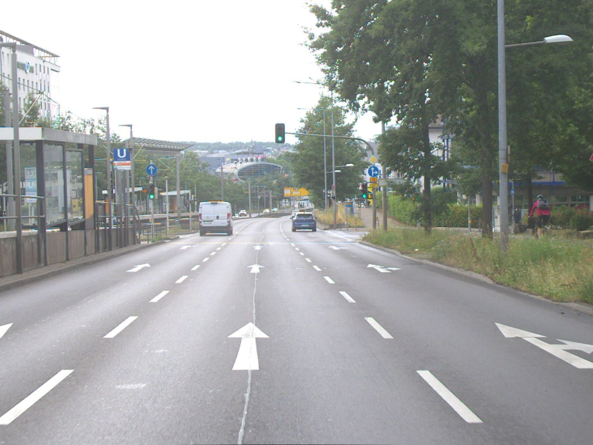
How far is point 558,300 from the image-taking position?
835 inches

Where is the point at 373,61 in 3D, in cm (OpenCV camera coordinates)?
(216, -445, 3546)

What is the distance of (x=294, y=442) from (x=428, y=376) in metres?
3.51

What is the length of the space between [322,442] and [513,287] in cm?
1700

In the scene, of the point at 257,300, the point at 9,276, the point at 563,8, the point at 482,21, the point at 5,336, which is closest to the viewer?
the point at 5,336

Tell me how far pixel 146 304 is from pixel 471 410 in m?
11.2

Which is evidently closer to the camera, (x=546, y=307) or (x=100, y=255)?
(x=546, y=307)

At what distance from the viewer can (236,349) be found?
45.1 ft

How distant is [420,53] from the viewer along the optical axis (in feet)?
128

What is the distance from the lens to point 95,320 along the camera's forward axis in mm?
17043

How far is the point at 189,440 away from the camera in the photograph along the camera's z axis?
27.4ft

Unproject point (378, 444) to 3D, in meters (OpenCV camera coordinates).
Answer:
(0.53, 1.43, 8.26)

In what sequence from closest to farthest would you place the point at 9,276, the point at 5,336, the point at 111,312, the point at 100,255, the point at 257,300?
the point at 5,336 → the point at 111,312 → the point at 257,300 → the point at 9,276 → the point at 100,255

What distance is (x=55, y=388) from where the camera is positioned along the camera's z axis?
1088cm

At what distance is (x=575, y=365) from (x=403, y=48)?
75.9 ft

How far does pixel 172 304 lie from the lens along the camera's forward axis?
20290 millimetres

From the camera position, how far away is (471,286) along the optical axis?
25054 millimetres

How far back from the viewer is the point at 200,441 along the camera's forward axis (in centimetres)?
832

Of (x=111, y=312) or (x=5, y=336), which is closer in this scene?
(x=5, y=336)

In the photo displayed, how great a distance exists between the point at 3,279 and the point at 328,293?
261 inches

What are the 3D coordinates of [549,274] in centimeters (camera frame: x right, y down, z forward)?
(478, 98, 2408)

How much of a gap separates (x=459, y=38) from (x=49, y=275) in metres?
11.9

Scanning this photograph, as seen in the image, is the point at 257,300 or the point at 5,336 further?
the point at 257,300
